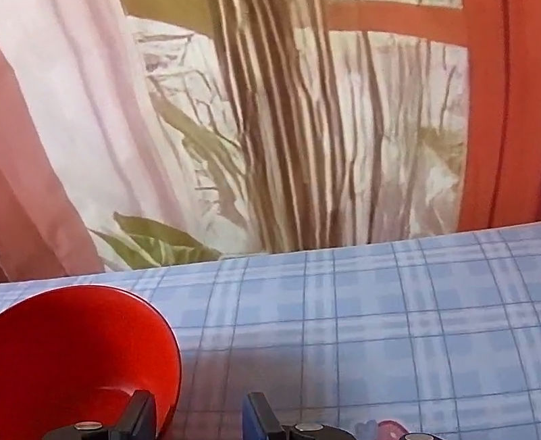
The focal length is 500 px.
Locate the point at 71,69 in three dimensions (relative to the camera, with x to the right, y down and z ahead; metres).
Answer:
(-0.126, -0.102, 0.304)

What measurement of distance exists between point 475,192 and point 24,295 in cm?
30.7

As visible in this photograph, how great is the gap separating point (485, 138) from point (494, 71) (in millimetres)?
44

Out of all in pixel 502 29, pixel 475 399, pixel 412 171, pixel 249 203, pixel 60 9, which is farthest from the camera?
pixel 249 203

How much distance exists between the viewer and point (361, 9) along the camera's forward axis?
0.26 meters

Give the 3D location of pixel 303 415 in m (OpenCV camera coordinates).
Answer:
(0.016, 0.084, 0.209)

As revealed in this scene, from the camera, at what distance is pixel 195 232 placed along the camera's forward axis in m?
0.39

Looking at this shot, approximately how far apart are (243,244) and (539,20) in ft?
0.88

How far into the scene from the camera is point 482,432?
18.7 cm

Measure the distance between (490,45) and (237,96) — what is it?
154 mm

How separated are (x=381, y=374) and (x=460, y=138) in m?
0.15

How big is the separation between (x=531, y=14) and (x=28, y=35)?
302 mm

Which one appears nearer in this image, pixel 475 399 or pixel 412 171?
pixel 475 399

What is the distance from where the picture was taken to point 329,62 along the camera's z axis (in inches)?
11.17

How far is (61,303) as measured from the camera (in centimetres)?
19.2

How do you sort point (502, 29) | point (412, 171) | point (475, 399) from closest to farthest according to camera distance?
point (475, 399)
point (502, 29)
point (412, 171)

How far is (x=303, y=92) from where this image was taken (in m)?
0.30

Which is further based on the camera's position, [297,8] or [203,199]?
[203,199]

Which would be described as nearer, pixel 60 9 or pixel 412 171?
pixel 60 9

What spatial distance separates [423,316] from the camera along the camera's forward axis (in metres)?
0.24

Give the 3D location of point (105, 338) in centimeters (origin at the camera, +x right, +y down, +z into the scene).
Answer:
(-6.7, 4.8, 19.4)

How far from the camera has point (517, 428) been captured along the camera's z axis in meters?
0.18

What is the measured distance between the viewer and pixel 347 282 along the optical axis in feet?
0.88
